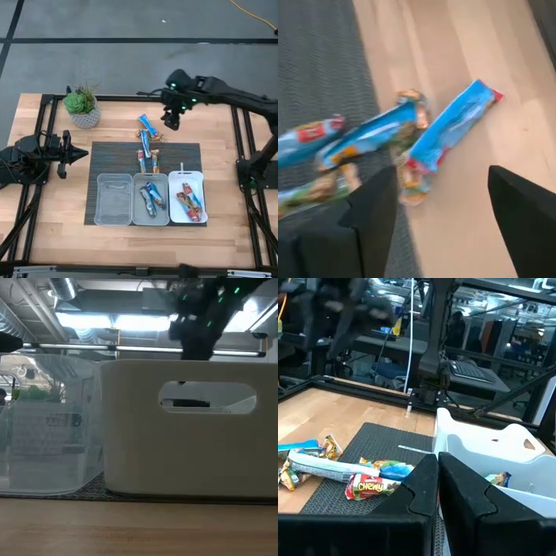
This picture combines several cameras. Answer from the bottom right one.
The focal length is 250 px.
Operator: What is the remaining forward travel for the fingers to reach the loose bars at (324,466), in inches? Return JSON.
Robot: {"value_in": 9.0}
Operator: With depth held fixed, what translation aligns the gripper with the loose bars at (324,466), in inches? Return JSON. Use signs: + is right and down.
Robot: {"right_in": -5.3, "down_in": 5.4}
